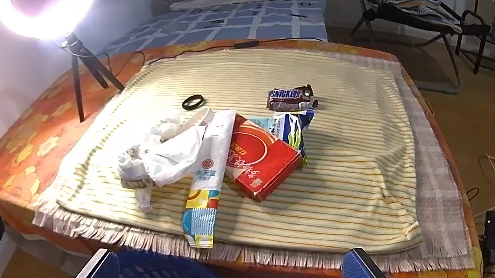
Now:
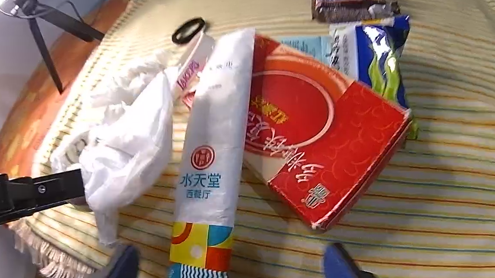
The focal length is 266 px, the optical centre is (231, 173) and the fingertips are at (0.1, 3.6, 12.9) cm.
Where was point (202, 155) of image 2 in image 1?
[207, 163]
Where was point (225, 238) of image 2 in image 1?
[216, 195]
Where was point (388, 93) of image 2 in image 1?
[295, 145]
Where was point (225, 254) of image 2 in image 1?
[216, 201]
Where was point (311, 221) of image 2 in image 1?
[253, 192]
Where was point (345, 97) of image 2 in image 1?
[272, 145]
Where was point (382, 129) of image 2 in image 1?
[286, 158]
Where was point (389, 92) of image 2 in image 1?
[295, 145]
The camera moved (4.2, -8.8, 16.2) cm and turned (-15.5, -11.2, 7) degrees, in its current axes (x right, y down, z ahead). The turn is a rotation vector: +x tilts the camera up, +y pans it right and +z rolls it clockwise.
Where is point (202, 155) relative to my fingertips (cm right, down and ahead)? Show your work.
Match in image 1: (207, 163)
Lens distortion: small
Without the rotation = (207, 163) rotated by (15.5, 11.2, -7) degrees = (254, 88)
Disparity in y = 88 - 155 = -67 px
Pixels from centre = 88 - 173 = -85 px
Depth = (focal length * move down - pixels from centre * move ahead) / disparity = (266 * (-8.8) - (-85) * 16.2) / (-67) = (-2340.8 - (-1377)) / (-67) = -963.8 / (-67) = 14.4 cm
Right of the camera = (x - centre x) * depth / focal length = (202 - 231) * 14.4 / 266 = -1.6 cm
Down from the camera = (y - centre y) * depth / focal length = (155 - 173) * 14.4 / 266 = -1.0 cm
From the fingertips = (right, down, depth) - fingertips = (-1.6, -1.0, 14.4) - (0.1, 3.6, 12.9) = (-1.7, -4.6, 1.5) cm
Between the fingers? no
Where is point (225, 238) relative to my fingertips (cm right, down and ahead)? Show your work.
Match in image 1: (216, 195)
Lens distortion: small
Without the rotation = (216, 195) rotated by (15.5, 11.2, -7) degrees = (267, 121)
Disparity in y = 121 - 238 = -117 px
Pixels from centre = 121 - 173 = -52 px
Depth = (focal length * move down - pixels from centre * move ahead) / disparity = (266 * (-8.8) - (-52) * 16.2) / (-117) = (-2340.8 - (-842.4)) / (-117) = -1498.4 / (-117) = 12.8 cm
Right of the camera = (x - centre x) * depth / focal length = (225 - 231) * 12.8 / 266 = -0.3 cm
Down from the camera = (y - centre y) * depth / focal length = (238 - 173) * 12.8 / 266 = 3.1 cm
From the fingertips = (right, down, depth) - fingertips = (-0.3, 3.1, 12.8) - (0.1, 3.6, 12.9) = (-0.4, -0.5, -0.1) cm
Between the fingers? yes
